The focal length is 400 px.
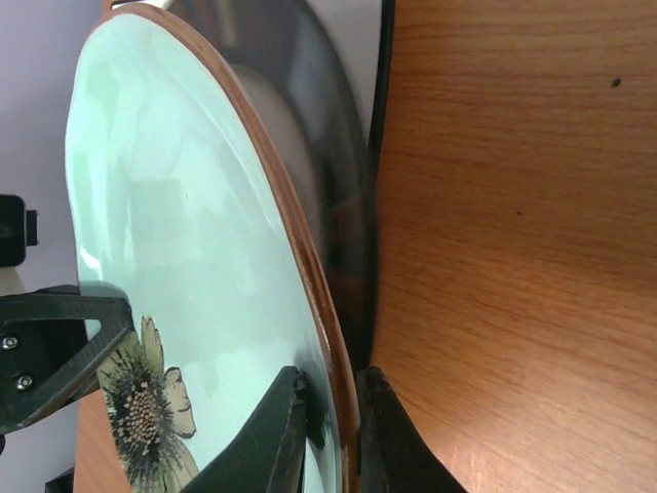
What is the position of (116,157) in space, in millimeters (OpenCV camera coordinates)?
(-94, -38, 176)

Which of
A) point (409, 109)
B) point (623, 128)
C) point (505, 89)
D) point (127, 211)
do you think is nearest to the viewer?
point (623, 128)

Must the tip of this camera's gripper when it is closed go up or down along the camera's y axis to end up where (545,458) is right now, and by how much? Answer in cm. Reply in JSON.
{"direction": "down", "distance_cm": 3.6}

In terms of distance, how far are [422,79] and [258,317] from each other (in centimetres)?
10.5

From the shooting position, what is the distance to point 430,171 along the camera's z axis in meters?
0.149

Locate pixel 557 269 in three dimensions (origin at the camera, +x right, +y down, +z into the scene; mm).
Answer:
(71, 8, 123)

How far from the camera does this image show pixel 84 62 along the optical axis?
0.483 feet

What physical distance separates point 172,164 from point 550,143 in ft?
0.429

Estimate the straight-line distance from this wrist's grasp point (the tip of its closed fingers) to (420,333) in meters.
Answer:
0.067

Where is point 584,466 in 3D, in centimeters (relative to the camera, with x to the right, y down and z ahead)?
(7.7, 6.7, 12.0)

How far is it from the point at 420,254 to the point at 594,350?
63mm

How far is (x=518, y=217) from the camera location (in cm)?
13.0

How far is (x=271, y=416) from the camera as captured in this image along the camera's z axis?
6.6cm

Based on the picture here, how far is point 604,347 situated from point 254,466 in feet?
0.358

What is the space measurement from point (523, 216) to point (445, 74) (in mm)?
58

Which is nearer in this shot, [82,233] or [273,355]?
[273,355]

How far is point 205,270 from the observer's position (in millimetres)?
152

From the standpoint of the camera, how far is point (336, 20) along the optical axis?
0.160 metres

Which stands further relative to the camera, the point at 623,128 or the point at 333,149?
the point at 333,149

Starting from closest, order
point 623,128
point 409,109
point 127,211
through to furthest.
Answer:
point 623,128
point 409,109
point 127,211

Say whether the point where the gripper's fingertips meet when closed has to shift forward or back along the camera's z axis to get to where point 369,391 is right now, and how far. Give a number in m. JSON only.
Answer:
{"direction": "back", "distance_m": 0.022}

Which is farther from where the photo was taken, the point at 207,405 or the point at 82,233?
the point at 82,233

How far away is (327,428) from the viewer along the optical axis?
68mm

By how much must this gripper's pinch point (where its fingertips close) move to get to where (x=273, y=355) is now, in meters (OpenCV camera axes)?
(-0.018, 0.001, 0.027)

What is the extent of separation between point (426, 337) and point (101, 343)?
156 millimetres

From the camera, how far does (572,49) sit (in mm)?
118

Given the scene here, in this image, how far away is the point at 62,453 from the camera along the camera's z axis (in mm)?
486
